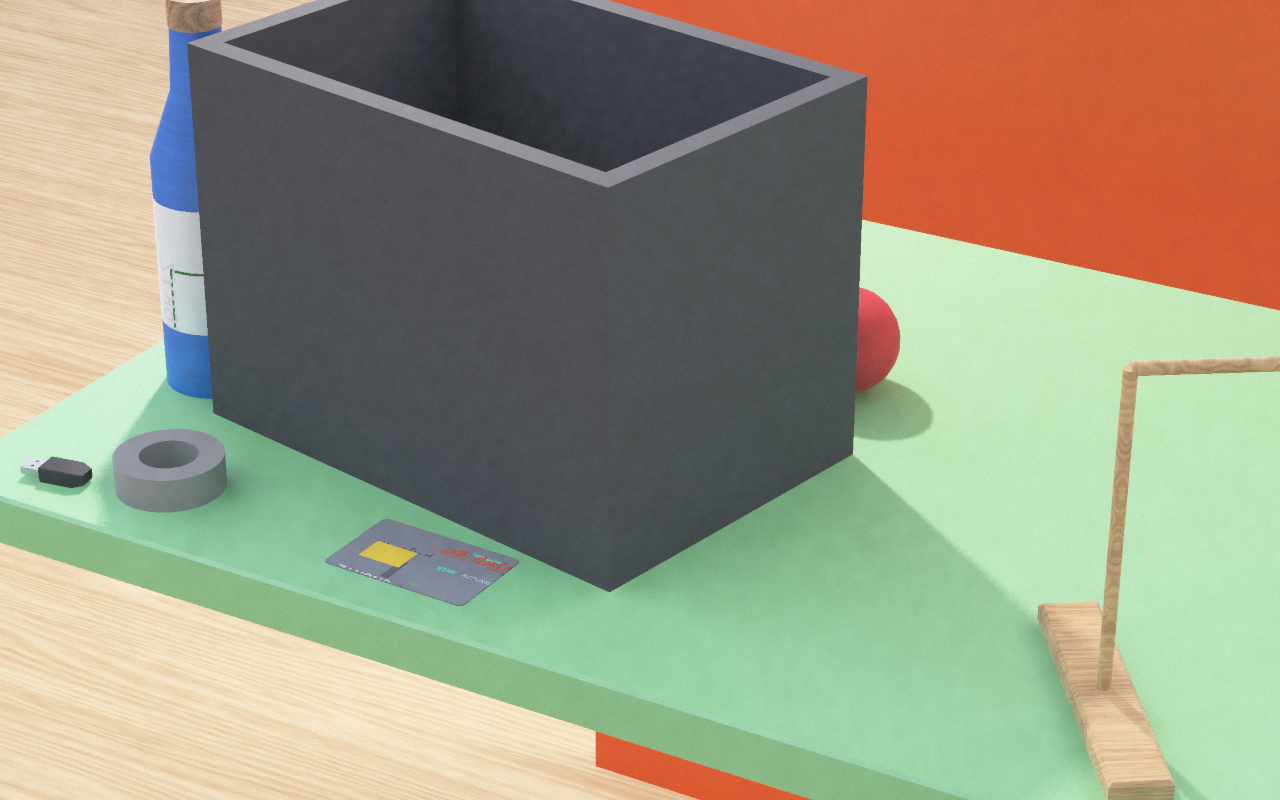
**Question:** If I'm looking through this camera, how far away is point <147, 213>?
**Answer:** 3.46 m

**Question:** Going by depth from the camera, is the plug at <58, 471> the nearer one relative to point <1227, 359>?
**Answer:** no

**Question:** What's the range from the camera to the card at <422, 562>?
**Answer:** 1.51 m

**Question:** Estimate depth: point <620, 213>.
**Answer:** 1.40 m

**Question:** For this image, determine the depth of point <639, 352>.
**Answer:** 1.44 m

**Question:** So how far away from us is point <1166, 738> in this picture?
**Answer:** 1.37 m

